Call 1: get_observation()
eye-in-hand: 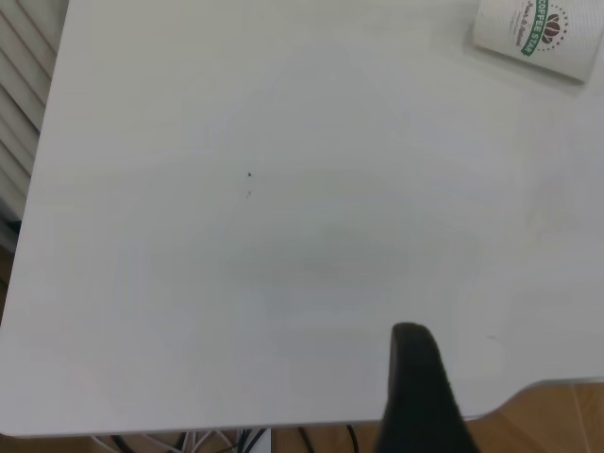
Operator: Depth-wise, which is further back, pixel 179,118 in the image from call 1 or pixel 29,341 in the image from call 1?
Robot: It would be pixel 179,118 in the image from call 1.
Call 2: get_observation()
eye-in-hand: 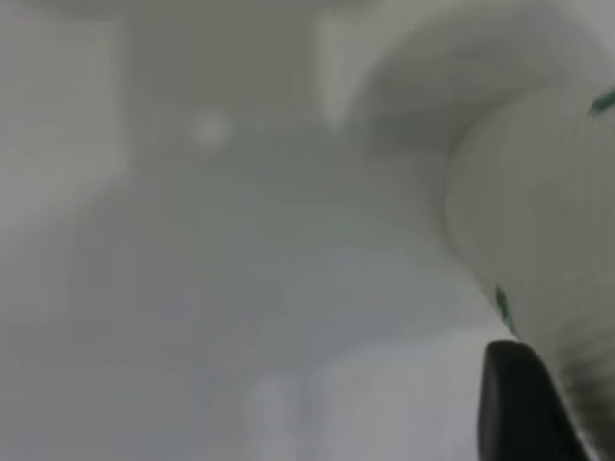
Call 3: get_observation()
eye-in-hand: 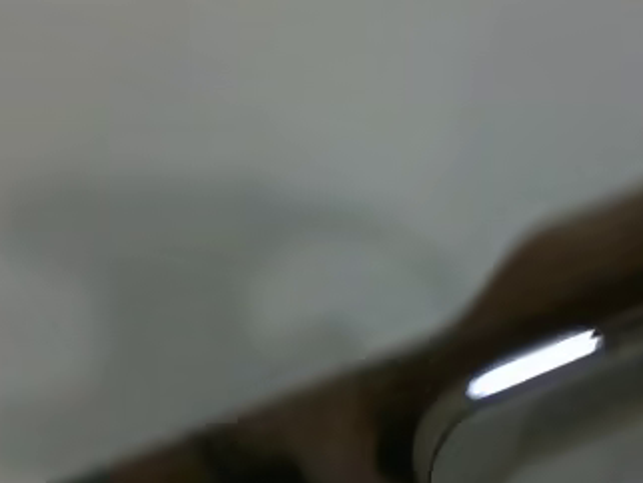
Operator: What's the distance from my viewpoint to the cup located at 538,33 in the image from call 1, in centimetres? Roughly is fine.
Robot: Depth: 55 cm.
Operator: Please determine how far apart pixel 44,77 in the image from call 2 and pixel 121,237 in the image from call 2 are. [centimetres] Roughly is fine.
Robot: Just about 5 cm.
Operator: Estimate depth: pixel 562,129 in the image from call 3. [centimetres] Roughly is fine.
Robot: Estimated at 47 cm.
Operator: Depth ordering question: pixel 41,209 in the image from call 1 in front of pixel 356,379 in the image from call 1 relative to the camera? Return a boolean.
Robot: false
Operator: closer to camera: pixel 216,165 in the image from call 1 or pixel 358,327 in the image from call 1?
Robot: It's pixel 358,327 in the image from call 1.
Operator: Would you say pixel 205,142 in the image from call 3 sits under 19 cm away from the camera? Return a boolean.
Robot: false
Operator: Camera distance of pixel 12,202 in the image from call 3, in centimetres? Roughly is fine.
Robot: 45 cm, roughly.
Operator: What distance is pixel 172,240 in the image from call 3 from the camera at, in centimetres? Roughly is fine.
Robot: It's 46 cm away.
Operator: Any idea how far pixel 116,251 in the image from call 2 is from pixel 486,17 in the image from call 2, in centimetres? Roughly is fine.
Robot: Approximately 13 cm.
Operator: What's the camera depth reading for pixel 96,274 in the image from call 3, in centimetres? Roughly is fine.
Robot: The depth is 46 cm.
